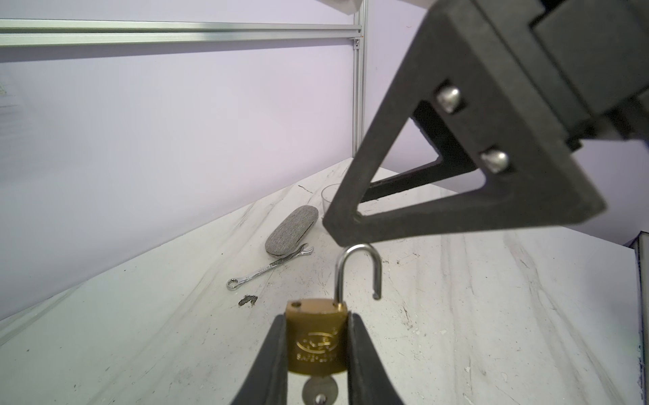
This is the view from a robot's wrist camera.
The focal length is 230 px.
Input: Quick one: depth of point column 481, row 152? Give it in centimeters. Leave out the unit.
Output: 6.7
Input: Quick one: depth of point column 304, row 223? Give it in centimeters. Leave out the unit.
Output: 50.2
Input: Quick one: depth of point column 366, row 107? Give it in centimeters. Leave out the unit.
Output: 82.5
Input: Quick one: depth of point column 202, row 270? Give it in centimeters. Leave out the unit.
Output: 45.5
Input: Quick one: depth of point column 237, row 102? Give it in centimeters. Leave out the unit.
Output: 56.0
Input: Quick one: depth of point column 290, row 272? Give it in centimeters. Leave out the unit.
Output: 43.7
